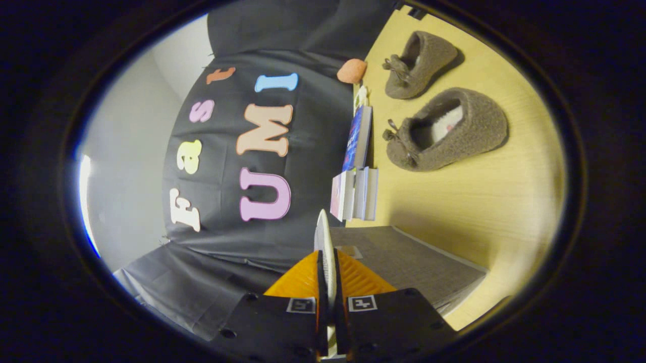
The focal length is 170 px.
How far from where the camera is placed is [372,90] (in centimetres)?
51.6

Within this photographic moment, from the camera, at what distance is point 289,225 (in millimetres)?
896

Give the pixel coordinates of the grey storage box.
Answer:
(404, 261)

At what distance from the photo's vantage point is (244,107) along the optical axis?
31.76 inches

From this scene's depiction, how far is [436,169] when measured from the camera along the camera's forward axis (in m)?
0.231

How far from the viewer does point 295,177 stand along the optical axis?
2.894ft

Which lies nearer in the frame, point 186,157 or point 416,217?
point 416,217

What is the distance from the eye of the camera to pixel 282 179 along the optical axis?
0.874 meters

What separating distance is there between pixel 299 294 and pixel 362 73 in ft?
2.755

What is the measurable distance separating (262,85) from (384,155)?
944 millimetres

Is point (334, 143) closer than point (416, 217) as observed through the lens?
No

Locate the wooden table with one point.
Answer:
[505, 202]

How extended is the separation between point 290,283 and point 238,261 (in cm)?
105.8

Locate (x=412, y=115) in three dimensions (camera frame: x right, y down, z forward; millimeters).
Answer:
(185, -182, 295)

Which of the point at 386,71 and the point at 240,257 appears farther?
the point at 240,257

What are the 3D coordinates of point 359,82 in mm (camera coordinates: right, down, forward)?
(156, -592, 645)

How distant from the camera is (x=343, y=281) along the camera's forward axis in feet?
0.292

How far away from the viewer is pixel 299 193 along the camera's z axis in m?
0.891

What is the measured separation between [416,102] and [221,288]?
116.2 centimetres
